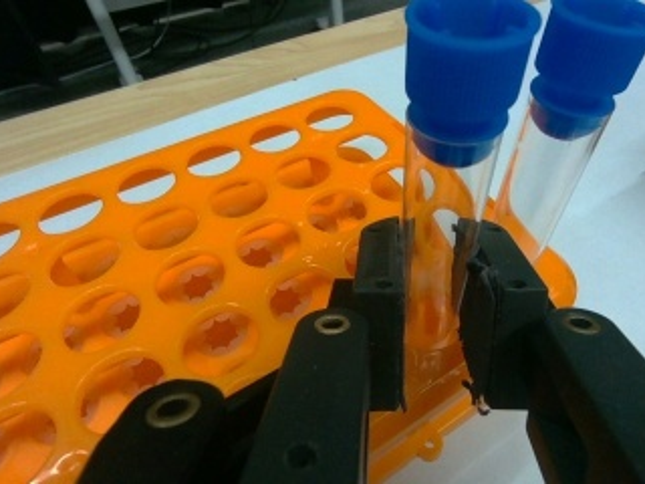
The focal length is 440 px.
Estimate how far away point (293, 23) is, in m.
1.797
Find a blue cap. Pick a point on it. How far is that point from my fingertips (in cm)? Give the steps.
Where the fingertips would meet: at (426, 271), depth ≈ 11.4 cm
Blue cap: at (452, 97), depth ≈ 5.3 cm
Ahead = object depth − fingertip depth = 5.3 − 11.4 = -6.1 cm
Right of the fingertips ≈ -0.2 cm
Down from the fingertips ≈ -2.5 cm
Total distance = √(ahead² + right² + down²) = √((-6.1)² + (-0.2)² + (-2.5)²) = 6.6 cm
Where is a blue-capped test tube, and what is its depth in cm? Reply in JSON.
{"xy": [601, 31], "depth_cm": 5.2}
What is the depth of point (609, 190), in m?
0.210
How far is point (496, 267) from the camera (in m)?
0.078
